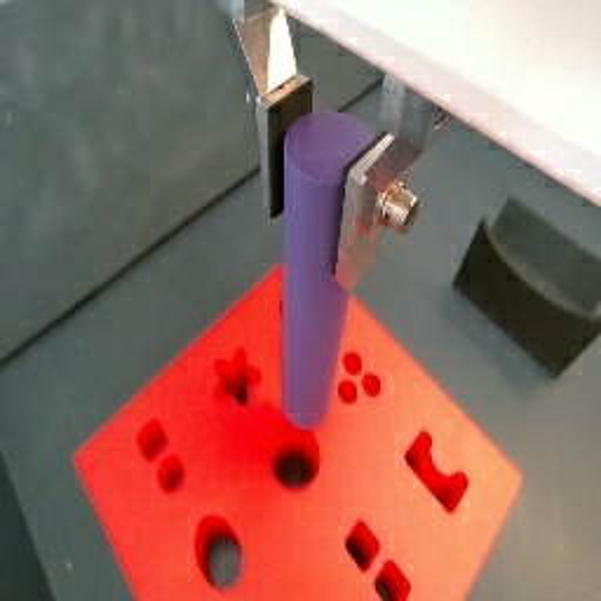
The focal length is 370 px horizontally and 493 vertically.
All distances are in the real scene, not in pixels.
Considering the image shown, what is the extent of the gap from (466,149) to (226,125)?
1.073 feet

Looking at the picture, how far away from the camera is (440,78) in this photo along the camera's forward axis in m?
0.07

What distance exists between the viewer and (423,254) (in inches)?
16.44

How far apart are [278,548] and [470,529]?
129 millimetres

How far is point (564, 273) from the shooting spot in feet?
1.29

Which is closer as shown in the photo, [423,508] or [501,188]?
[423,508]

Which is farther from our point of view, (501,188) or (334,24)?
(501,188)

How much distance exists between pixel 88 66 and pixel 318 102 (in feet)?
0.95

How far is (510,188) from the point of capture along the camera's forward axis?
0.47 meters

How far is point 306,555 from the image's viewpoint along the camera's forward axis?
235mm

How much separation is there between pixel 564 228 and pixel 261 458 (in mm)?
422

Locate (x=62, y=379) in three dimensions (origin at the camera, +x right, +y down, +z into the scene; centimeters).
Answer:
(-21.5, 5.3, 33.9)

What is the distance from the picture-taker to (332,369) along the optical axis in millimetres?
212

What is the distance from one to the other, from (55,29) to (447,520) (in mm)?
463

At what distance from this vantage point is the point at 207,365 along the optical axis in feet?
0.96

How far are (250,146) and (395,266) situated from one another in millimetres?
210

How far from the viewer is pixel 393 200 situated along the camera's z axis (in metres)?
0.12

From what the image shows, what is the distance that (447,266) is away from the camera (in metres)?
0.41

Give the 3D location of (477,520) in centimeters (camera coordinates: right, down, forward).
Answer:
(12.5, 11.0, 24.7)

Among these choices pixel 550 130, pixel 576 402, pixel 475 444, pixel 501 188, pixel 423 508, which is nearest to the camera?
pixel 550 130

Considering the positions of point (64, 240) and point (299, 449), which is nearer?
point (299, 449)

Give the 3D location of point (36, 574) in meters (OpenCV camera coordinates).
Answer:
(-0.185, 0.146, 0.262)

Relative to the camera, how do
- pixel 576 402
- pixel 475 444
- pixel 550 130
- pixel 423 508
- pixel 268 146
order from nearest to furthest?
pixel 550 130 < pixel 268 146 < pixel 423 508 < pixel 475 444 < pixel 576 402
